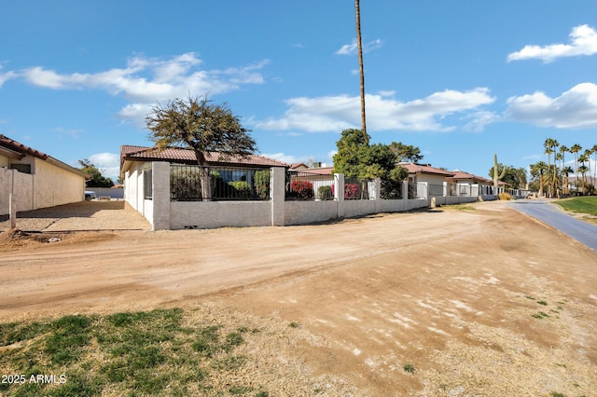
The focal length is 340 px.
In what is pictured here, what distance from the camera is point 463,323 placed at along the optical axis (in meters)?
4.85

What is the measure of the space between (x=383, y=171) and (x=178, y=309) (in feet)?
66.0

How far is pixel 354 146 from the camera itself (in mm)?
25953

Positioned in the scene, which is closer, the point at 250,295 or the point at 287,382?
the point at 287,382

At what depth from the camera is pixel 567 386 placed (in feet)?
11.5

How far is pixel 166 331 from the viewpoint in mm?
4102

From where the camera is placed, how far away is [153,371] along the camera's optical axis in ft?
10.7

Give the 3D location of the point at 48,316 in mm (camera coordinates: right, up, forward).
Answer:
(-3267, -1539, 4391)

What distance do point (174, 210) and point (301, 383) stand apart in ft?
34.2

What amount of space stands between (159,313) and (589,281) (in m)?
8.99

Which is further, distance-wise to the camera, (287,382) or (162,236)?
(162,236)

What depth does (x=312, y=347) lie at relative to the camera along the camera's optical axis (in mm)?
3947

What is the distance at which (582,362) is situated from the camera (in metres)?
4.00

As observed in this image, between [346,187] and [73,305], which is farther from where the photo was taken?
[346,187]

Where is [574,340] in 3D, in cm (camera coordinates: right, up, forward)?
(375, -193, 457)

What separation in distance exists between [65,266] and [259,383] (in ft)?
19.6

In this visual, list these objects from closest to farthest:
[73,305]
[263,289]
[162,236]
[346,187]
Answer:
[73,305] → [263,289] → [162,236] → [346,187]

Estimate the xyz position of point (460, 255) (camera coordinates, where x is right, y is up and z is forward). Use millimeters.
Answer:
(4591, -1627, 9547)

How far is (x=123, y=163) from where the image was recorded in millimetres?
26438

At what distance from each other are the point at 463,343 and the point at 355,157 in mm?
22051

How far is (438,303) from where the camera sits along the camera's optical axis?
5625 mm

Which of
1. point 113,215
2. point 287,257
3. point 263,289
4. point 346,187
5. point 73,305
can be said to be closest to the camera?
point 73,305

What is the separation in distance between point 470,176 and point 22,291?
63.2m
